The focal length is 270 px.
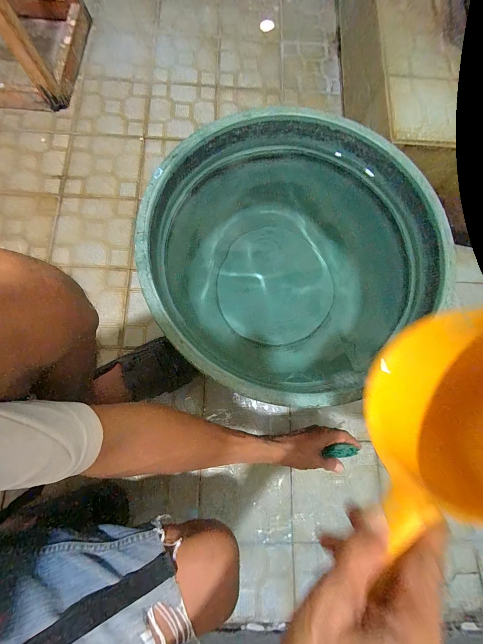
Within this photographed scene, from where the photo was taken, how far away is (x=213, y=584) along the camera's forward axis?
0.32 meters

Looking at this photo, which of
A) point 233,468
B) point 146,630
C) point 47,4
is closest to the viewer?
point 146,630

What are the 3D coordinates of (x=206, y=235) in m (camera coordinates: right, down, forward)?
(-0.071, -0.175, 0.537)

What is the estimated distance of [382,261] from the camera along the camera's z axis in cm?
53.4

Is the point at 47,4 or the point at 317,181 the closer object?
the point at 317,181

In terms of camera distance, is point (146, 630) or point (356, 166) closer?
point (146, 630)

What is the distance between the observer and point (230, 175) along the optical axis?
50.5 centimetres

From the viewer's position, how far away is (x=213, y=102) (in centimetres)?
82.0

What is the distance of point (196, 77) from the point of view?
840 millimetres

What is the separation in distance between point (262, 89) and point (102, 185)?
563mm

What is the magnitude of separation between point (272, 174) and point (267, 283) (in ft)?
0.71

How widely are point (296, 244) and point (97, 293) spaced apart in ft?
1.63

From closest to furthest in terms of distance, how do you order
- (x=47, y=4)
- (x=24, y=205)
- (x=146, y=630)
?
(x=146, y=630) → (x=24, y=205) → (x=47, y=4)

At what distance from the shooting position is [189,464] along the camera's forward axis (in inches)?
12.54

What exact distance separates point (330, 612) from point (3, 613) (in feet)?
1.19

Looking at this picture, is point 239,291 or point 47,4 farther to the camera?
point 47,4

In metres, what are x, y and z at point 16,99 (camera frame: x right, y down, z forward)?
(-0.641, -0.633, 0.757)

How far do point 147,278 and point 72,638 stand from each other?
16.03 inches

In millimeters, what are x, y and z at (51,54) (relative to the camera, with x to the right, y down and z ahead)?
(-570, -801, 795)

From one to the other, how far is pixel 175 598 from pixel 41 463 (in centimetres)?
24.6

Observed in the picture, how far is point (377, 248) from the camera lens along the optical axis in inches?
21.03

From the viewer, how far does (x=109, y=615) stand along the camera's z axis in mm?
288

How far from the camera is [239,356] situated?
0.57m
